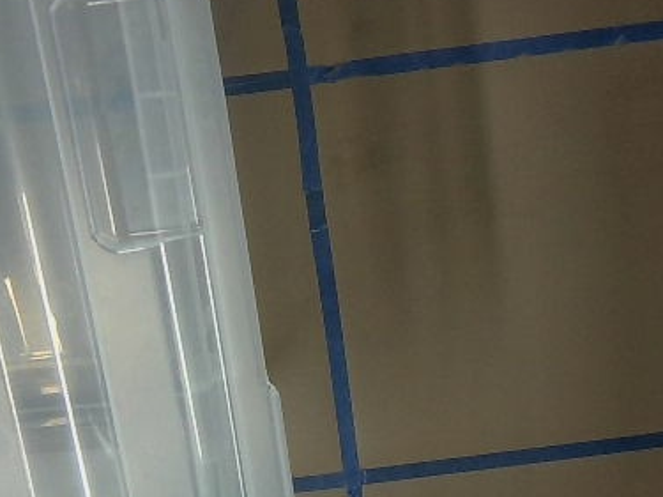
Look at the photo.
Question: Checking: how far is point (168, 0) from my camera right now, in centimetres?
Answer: The camera is 27.0 centimetres from point (168, 0).

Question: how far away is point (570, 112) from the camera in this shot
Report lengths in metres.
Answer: Close to 0.453 metres.

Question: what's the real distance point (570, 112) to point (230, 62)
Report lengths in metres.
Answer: Looks like 0.188 metres.

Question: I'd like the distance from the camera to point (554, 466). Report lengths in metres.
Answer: Roughly 0.491 metres from the viewpoint.

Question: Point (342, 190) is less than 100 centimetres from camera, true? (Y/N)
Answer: Y.

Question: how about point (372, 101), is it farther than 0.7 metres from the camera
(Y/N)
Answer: N.

